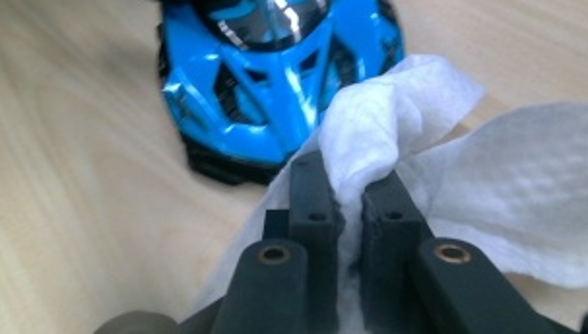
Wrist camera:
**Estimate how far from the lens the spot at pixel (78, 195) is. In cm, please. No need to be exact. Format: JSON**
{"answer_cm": 13}

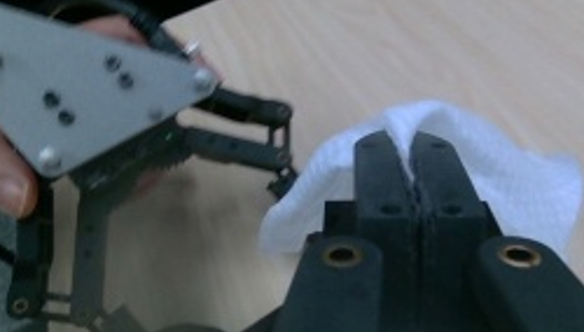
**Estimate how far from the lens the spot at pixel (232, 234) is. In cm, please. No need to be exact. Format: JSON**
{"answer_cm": 28}

